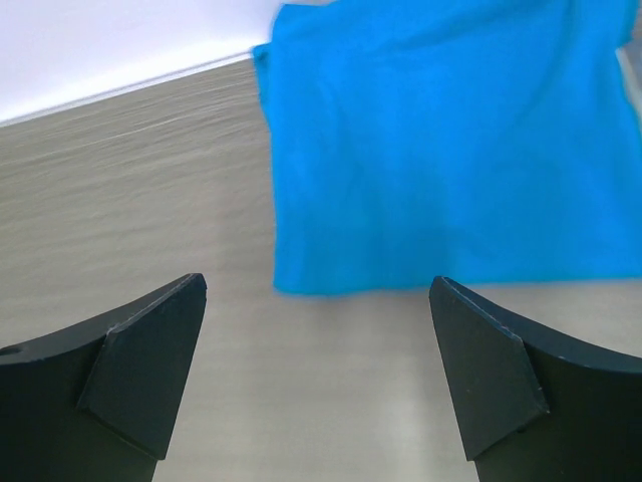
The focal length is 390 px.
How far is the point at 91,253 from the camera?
33.7cm

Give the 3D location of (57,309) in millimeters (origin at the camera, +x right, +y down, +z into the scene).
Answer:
(-231, 60, 339)

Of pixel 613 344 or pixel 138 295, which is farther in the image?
pixel 138 295

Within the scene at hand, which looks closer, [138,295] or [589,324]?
[589,324]

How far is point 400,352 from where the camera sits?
24.6 centimetres

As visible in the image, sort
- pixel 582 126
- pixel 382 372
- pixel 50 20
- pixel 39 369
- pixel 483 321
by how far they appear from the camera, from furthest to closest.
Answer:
1. pixel 50 20
2. pixel 382 372
3. pixel 582 126
4. pixel 483 321
5. pixel 39 369

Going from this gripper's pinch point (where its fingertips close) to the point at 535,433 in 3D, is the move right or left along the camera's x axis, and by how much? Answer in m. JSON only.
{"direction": "right", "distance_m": 0.045}

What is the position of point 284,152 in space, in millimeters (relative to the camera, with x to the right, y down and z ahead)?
(-26, -61, 270)

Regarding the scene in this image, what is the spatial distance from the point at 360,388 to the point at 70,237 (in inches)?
11.20

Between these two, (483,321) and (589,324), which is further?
(589,324)

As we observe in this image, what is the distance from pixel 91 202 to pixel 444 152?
0.30 metres

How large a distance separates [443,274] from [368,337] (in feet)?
0.21

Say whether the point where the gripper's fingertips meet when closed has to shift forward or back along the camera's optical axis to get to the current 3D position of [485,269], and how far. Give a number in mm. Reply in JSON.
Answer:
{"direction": "forward", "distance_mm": 69}

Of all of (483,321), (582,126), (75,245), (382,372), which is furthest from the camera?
(75,245)

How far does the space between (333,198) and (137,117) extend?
0.21 metres

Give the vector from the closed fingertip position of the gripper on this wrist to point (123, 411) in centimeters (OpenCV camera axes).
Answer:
(-4.4, 2.2, -5.8)

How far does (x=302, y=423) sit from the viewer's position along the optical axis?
0.846 ft

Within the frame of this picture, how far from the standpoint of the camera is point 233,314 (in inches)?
11.25

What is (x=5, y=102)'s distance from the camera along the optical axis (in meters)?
0.39

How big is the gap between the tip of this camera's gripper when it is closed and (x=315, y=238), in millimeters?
105

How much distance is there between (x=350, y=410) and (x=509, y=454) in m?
0.17

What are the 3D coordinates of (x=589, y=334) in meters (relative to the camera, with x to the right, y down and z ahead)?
(0.148, 0.052, 0.216)

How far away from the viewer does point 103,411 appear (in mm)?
83

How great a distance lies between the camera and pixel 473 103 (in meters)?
0.23

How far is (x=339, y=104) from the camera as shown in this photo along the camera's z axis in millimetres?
260

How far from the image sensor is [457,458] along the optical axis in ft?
0.74

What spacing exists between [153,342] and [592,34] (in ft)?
0.83
